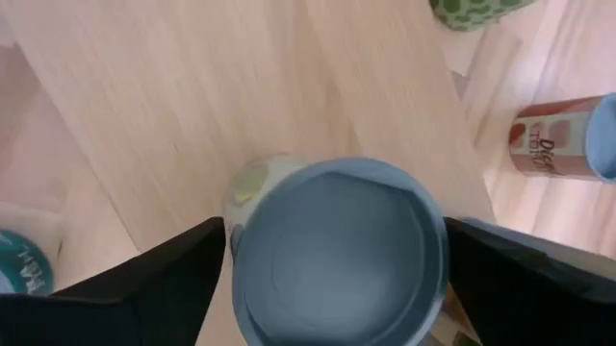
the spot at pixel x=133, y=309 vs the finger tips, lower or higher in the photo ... lower
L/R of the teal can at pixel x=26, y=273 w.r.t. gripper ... left
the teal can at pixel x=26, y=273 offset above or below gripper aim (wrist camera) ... 47 mm down
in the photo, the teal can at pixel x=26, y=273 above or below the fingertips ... below
